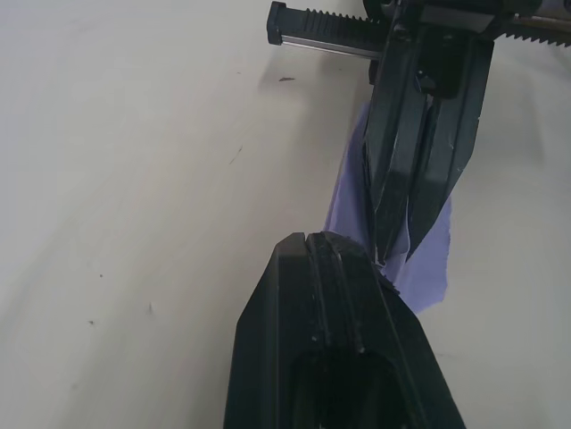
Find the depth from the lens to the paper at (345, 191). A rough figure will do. 11 cm
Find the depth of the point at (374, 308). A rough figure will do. 6 cm
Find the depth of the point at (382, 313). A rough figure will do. 6 cm
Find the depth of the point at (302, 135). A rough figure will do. 15 cm
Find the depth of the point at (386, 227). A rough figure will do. 10 cm
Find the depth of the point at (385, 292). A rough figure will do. 7 cm
